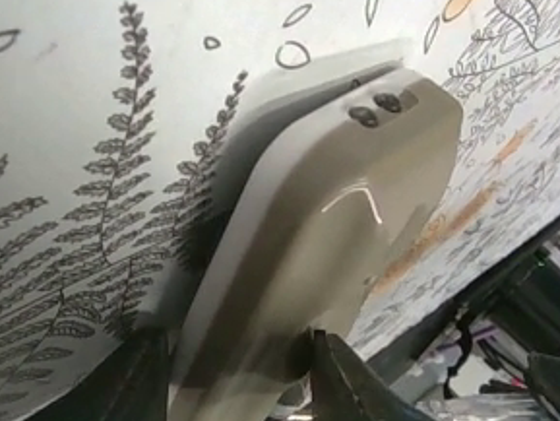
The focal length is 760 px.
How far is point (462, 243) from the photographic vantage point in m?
0.334

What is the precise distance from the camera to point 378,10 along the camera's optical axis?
0.399 feet

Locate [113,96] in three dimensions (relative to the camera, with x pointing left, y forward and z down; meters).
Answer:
(0.019, 0.088, -0.013)

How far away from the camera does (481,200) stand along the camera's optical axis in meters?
0.299

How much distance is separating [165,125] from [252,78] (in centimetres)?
1.6

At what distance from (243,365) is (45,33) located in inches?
3.03

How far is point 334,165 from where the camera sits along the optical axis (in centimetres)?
11.1

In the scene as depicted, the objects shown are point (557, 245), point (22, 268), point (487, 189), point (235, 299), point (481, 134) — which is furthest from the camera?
point (557, 245)

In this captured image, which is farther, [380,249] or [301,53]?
[380,249]

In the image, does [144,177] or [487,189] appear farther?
[487,189]

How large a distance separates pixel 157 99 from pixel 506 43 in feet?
0.367

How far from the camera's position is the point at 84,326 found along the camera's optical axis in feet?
0.407

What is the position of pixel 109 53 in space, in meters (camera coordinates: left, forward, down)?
(0.018, 0.082, -0.017)

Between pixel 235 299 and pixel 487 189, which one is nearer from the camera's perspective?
pixel 235 299

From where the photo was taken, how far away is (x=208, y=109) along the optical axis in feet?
0.345

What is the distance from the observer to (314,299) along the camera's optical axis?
0.444ft

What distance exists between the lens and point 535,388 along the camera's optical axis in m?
0.233

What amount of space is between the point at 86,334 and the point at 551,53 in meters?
0.154

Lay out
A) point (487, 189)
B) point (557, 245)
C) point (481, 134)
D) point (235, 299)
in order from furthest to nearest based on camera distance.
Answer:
point (557, 245) → point (487, 189) → point (481, 134) → point (235, 299)

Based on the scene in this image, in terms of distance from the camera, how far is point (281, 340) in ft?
0.453

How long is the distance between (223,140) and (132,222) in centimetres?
1.8

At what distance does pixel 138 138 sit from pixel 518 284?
47.3 centimetres

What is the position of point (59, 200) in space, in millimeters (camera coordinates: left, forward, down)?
(28, 94, -1)
